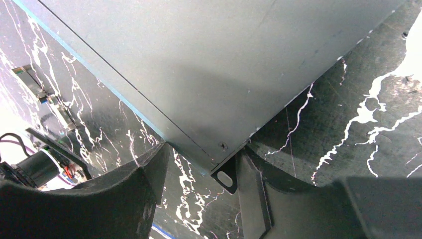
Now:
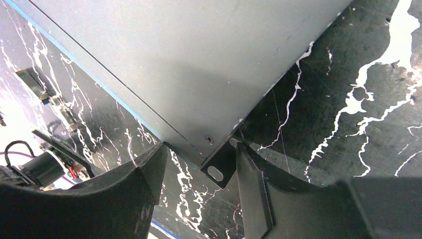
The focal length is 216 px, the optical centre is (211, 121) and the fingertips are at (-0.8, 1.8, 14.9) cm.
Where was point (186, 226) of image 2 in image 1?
[185, 228]
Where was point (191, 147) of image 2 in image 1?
[202, 152]
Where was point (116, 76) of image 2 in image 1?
[124, 77]
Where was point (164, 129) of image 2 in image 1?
[172, 131]
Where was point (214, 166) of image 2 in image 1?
[224, 171]
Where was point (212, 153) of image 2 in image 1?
[225, 159]
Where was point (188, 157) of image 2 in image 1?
[197, 161]
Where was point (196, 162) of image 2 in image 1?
[206, 167]
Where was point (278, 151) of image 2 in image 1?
[286, 156]
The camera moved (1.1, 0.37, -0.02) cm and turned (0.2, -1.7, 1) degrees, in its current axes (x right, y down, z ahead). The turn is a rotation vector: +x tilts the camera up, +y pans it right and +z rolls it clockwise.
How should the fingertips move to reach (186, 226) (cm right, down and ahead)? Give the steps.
In image 1: (185, 228)
Lens distortion: small
Corrected for the turn = (185, 228) rotated by (-0.2, 1.7, -1) degrees = (193, 229)
Disparity in x = 193 - 186 = 7 px, too small to triangulate
Estimated depth: about 30.8 cm
Right of the camera = (x - centre x) * depth / focal length = (186 - 211) * 30.8 / 216 = -3.6 cm
Down from the camera = (y - centre y) * depth / focal length = (226 - 121) * 30.8 / 216 = 15.0 cm
From the fingertips = (right, down, depth) - fingertips = (-3.6, 15.0, 30.8) - (-0.8, 1.8, 14.9) = (-2.8, 13.2, 15.9) cm
Between the fingers? no
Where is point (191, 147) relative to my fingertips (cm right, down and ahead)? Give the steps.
In image 1: (202, 152)
Lens distortion: small
Corrected for the turn = (202, 152) rotated by (-0.2, 1.7, -1) degrees = (209, 153)
Disparity in x = 209 - 191 = 18 px
Pixels from centre = 209 - 211 = -2 px
Depth = (focal length * move right - pixels from centre * move ahead) / disparity = (216 * 1.1 - (-2) * (-0.02)) / 18 = (237.6 - 0.04) / 18 = 237.56 / 18 = 13.2 cm
Right of the camera = (x - centre x) * depth / focal length = (191 - 211) * 13.2 / 216 = -1.2 cm
Down from the camera = (y - centre y) * depth / focal length = (147 - 121) * 13.2 / 216 = 1.6 cm
From the fingertips = (right, down, depth) - fingertips = (-1.2, 1.6, 13.2) - (-0.8, 1.8, 14.9) = (-0.4, -0.2, -1.7) cm
Between the fingers? maybe
